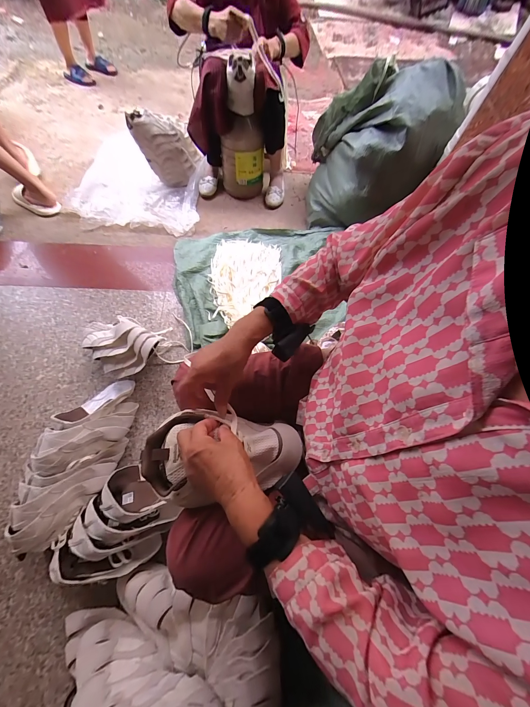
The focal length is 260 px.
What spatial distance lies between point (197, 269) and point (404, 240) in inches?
36.37

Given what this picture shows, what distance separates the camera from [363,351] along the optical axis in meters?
0.287

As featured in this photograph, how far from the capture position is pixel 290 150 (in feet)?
5.586

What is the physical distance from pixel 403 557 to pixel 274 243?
1194 mm

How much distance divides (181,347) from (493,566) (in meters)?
0.897

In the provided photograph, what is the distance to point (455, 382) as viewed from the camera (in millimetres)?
188

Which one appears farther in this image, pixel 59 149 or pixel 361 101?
pixel 59 149

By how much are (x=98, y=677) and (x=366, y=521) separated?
2.314 feet

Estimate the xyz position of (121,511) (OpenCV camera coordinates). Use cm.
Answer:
(-34.3, 37.7, 63.0)

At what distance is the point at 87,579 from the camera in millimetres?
594

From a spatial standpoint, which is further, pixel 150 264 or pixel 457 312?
pixel 150 264

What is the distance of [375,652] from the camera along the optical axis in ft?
0.688

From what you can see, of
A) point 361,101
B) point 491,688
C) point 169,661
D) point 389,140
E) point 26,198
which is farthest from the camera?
point 26,198

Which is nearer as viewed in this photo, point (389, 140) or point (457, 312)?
point (457, 312)

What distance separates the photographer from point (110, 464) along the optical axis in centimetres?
72.0

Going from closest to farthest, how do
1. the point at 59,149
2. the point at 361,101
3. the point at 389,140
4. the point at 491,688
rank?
the point at 491,688, the point at 389,140, the point at 361,101, the point at 59,149

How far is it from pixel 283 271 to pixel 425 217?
32.38 inches

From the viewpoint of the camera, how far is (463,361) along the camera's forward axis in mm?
187

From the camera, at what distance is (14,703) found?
1.918 feet

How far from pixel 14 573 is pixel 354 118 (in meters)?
1.790

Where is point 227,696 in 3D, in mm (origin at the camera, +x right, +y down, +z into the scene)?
(-72, 648, 498)

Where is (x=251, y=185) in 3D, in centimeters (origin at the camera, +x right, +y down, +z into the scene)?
(-7.1, -88.5, 139.4)

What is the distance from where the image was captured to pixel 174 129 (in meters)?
1.308
